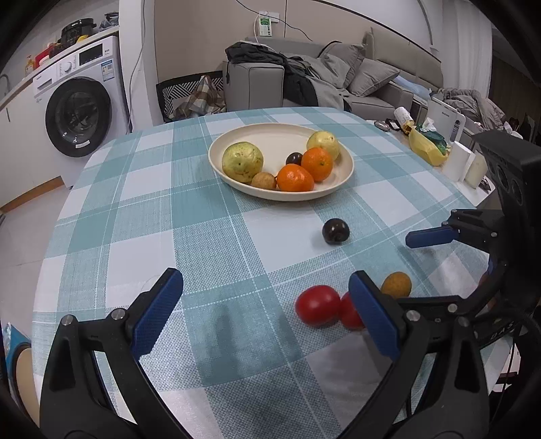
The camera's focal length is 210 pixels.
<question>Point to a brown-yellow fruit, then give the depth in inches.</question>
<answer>(396, 284), 6.4 in</answer>
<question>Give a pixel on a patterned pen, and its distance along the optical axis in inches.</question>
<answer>Not visible.</answer>
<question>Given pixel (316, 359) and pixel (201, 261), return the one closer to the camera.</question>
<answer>pixel (316, 359)</answer>
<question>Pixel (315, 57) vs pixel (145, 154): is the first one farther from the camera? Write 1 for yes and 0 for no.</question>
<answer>1</answer>
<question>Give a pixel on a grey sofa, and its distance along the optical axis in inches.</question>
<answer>(369, 107), 53.5 in</answer>
